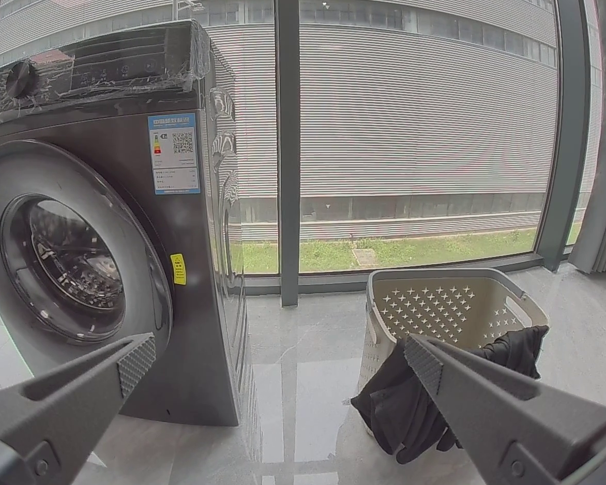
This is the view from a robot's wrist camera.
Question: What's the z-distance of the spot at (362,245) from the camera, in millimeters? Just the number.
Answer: 1196

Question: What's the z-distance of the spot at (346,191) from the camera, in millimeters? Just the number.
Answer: 1079

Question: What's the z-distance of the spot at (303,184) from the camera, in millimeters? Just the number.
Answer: 1046

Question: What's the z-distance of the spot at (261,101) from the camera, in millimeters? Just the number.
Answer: 875

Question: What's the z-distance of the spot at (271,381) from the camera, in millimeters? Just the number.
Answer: 757

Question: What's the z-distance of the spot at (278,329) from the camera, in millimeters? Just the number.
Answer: 965

